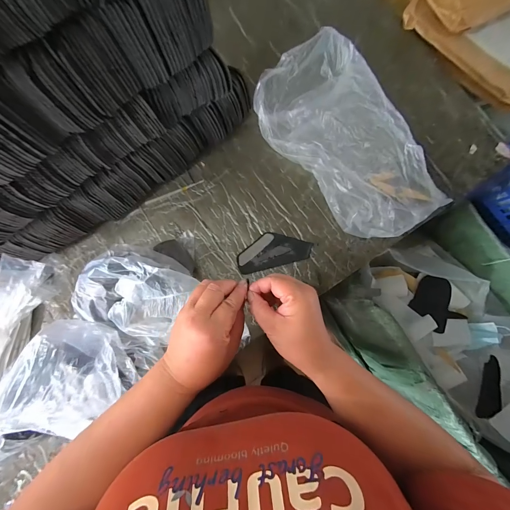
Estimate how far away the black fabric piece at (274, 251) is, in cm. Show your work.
Edges: (236, 261), (312, 243)
True size: about 15.1 cm
Size in the image = sqrt((312 - 236)^2 + (261 - 243)^2) = 78 px
Focal length: about 270 px
Depth = focal length * true size / size in the image = 270 * 15.1 / 78 = 52.3 cm
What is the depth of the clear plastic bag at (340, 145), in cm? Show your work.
Edges: (283, 53), (403, 234)
True size: about 39.3 cm
Size in the image = sqrt((403 - 283)^2 + (234 - 53)^2) = 217 px
Depth = focal length * true size / size in the image = 270 * 39.3 / 217 = 48.9 cm
